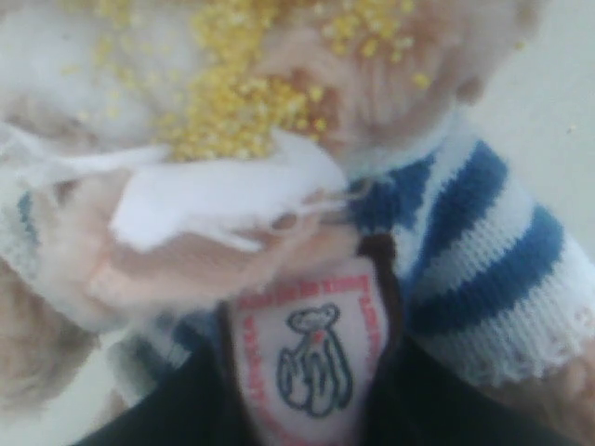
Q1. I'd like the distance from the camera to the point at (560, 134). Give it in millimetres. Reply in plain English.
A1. Depth: 206 millimeters.

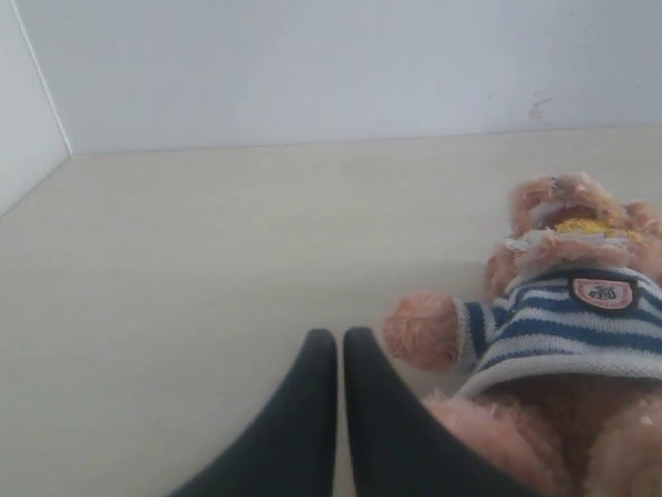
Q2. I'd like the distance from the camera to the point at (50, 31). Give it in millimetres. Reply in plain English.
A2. Depth: 618 millimeters.

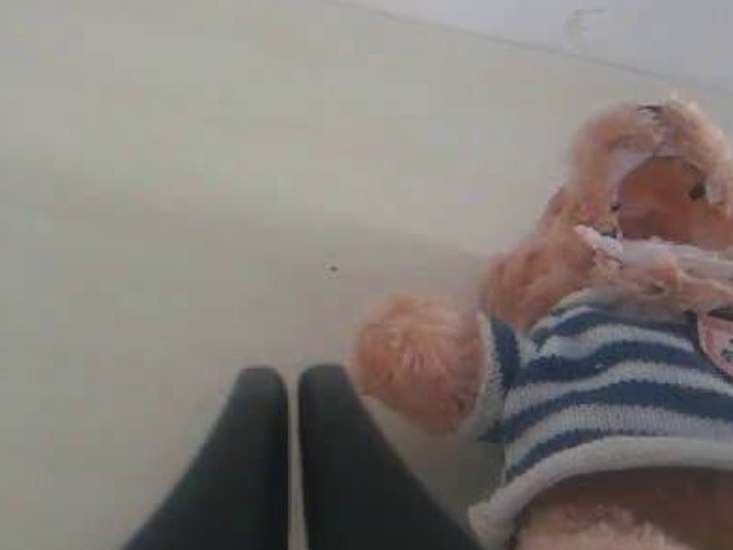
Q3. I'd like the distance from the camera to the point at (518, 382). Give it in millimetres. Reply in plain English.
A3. Depth: 316 millimeters.

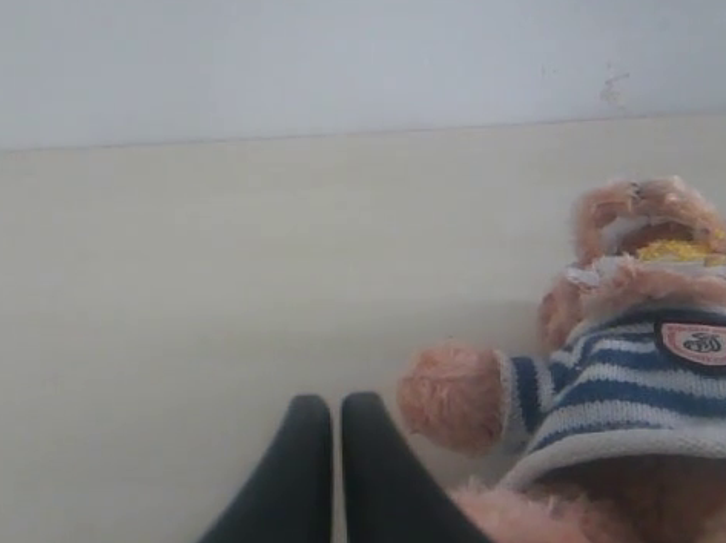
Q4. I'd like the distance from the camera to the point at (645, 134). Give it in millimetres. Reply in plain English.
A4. Depth: 619 millimeters.

